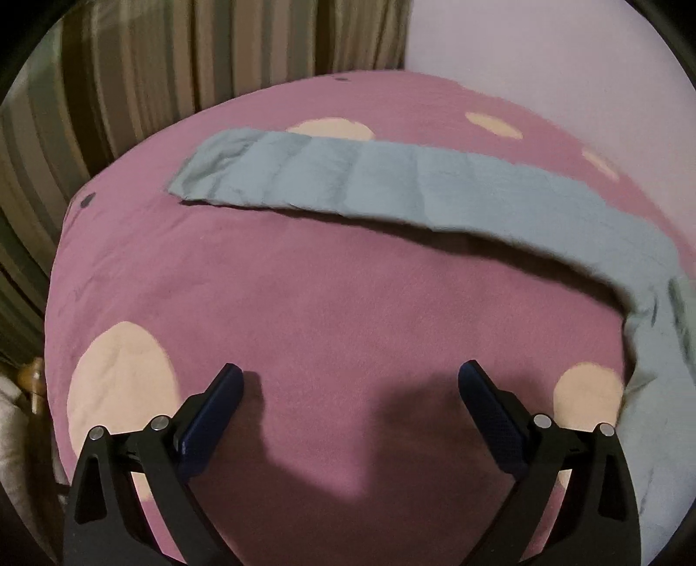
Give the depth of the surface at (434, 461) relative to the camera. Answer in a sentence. Its depth is about 92 mm.
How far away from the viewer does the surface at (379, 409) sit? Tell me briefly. About 105 mm.
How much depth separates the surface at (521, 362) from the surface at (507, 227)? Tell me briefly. by 31 mm
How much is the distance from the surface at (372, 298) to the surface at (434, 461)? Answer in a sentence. I get 85 mm.
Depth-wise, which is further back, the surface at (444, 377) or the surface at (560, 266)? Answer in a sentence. It's the surface at (560, 266).
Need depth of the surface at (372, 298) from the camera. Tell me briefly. Depth: 138 mm.
